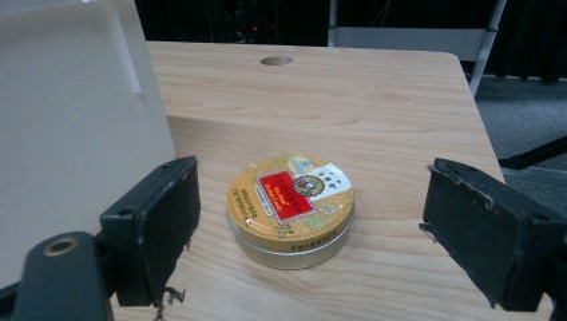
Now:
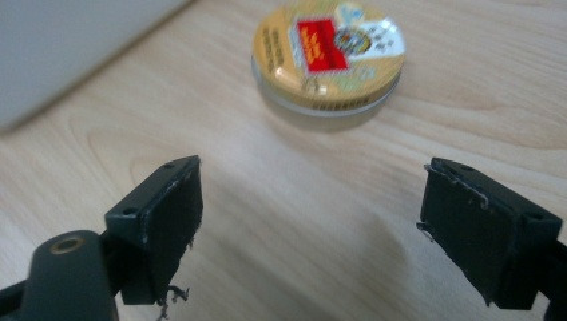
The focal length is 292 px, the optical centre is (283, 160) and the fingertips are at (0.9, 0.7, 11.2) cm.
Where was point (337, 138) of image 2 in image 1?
[319, 271]
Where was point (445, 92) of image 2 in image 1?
[395, 208]
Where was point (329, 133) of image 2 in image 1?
[310, 268]
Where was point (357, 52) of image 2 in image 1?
[316, 193]
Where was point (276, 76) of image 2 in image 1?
[253, 228]
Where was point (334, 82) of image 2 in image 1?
[304, 223]
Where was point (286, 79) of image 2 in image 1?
[263, 228]
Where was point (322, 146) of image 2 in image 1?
[308, 283]
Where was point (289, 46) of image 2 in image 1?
[258, 199]
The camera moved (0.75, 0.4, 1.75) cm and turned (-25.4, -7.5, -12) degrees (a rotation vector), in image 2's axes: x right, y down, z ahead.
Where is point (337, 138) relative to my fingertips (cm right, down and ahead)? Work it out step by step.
In image 1: (319, 271)
Lens distortion: small
With the camera's turn undone = (319, 271) rotated by (25.4, 7.5, 12) degrees = (345, 147)
Shift in y = 147 - 138 = 9 px, too small to triangulate
Estimated depth ~ 13.8 cm
Right of the camera = (x - centre x) * depth / focal length = (337 - 283) * 13.8 / 292 = 2.6 cm
Down from the camera = (y - centre y) * depth / focal length = (138 - 160) * 13.8 / 292 = -1.0 cm
From the fingertips = (right, down, depth) - fingertips = (2.6, -1.0, 13.8) - (0.9, 0.7, 11.2) = (1.7, -1.7, 2.6) cm
Between the fingers? no
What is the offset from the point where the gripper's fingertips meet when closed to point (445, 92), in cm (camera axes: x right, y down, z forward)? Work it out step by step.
In image 1: (395, 208)
Lens distortion: small, but the shift is too small to rely on once the turn is undone
Estimated depth ~ 15.3 cm
Right of the camera = (x - centre x) * depth / focal length = (445 - 283) * 15.3 / 292 = 8.5 cm
Down from the camera = (y - centre y) * depth / focal length = (92 - 160) * 15.3 / 292 = -3.6 cm
From the fingertips = (right, down, depth) - fingertips = (8.5, -3.6, 15.3) - (0.9, 0.7, 11.2) = (7.6, -4.3, 4.1) cm
Between the fingers? no
